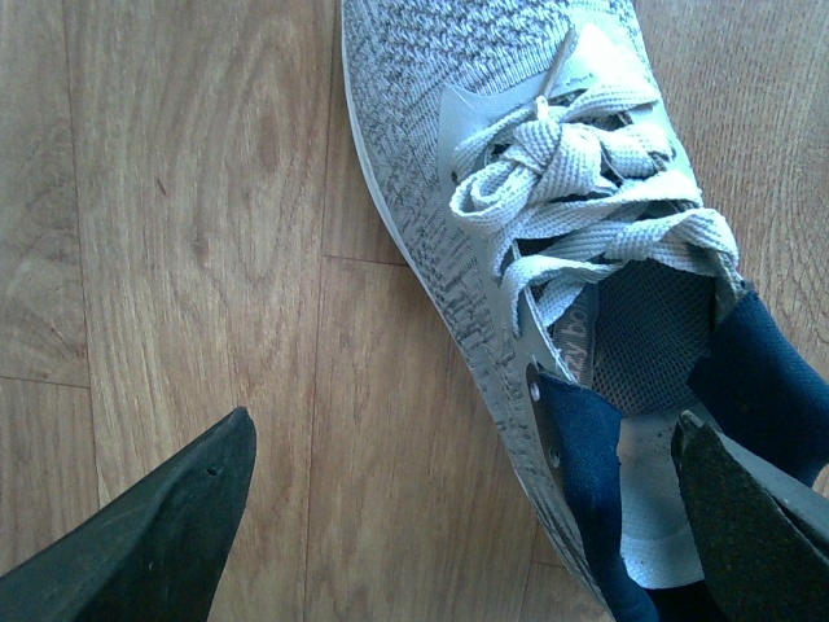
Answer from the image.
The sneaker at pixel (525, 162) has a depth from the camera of 4 inches.
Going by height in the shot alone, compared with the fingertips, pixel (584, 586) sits lower.
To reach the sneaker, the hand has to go right.
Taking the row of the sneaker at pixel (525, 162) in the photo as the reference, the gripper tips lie below it.
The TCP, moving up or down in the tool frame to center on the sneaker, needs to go 2 inches up.
